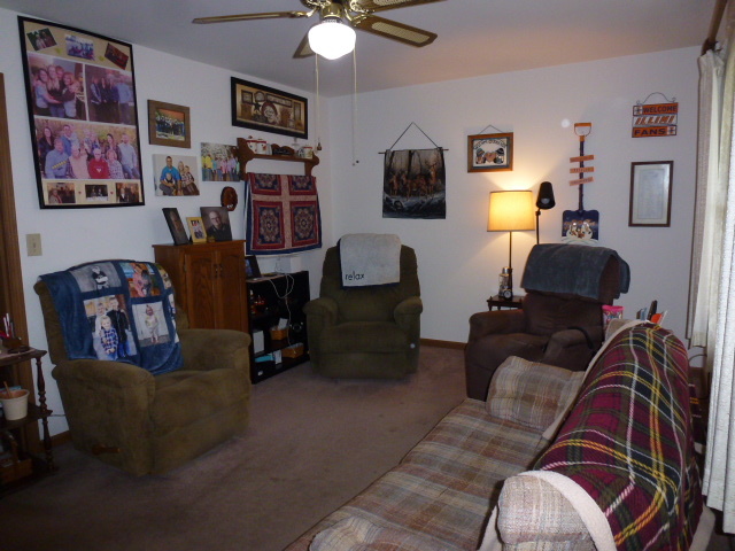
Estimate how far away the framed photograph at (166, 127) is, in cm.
352.6
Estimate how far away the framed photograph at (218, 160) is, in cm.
394.5
